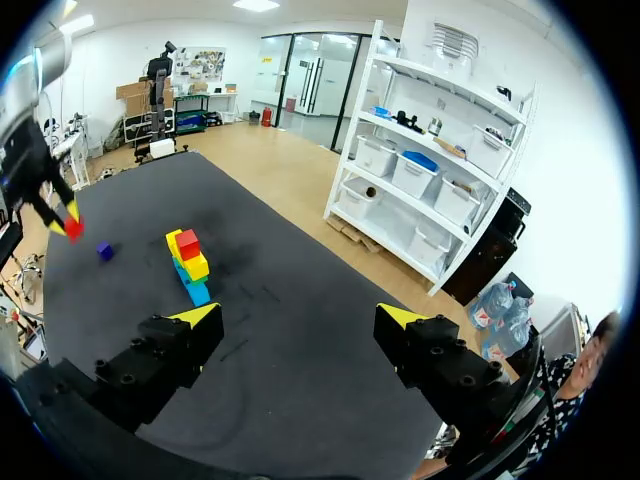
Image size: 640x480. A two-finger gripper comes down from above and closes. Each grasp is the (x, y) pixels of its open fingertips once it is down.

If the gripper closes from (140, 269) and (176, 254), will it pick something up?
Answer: No

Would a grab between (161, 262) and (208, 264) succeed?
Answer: No

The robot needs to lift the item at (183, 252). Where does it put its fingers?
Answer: [[169, 258], [198, 238]]

